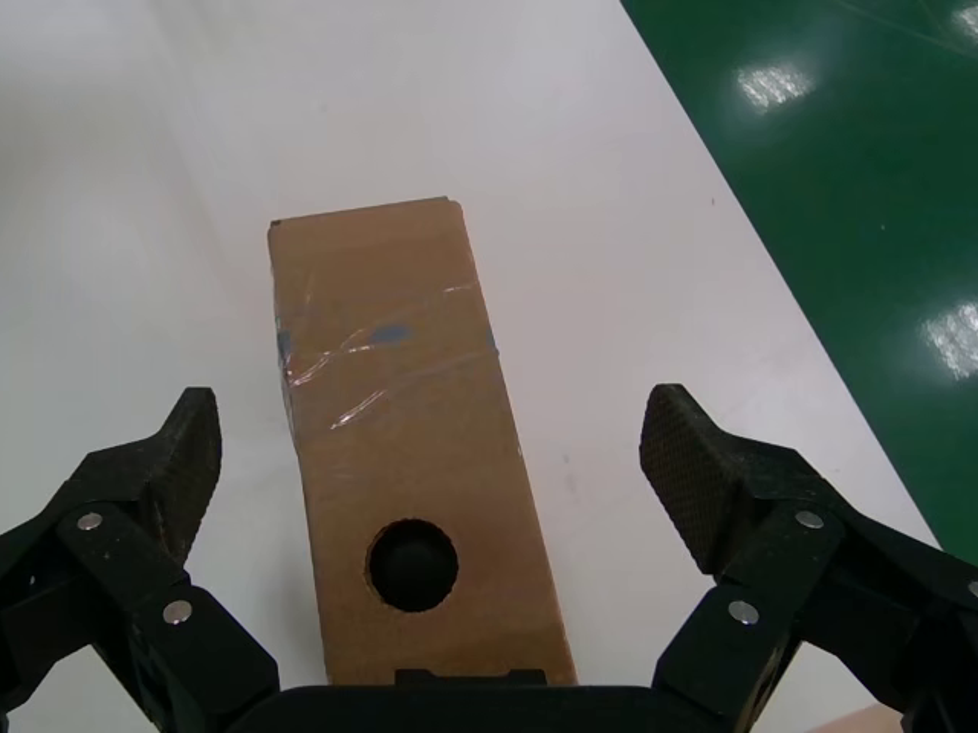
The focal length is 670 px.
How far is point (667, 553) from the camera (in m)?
0.39
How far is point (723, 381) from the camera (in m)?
0.42
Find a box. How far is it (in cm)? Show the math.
Position in the image: (411, 443)
Edge pixels: (301, 470), (517, 437)
Size in the image = sqrt((517 - 301)^2 + (470 - 437)^2) = 219 px
True size: about 5.0 cm
Depth = focal length * true size / size in the image = 670 * 5.0 / 219 = 15.3 cm
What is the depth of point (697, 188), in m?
0.47
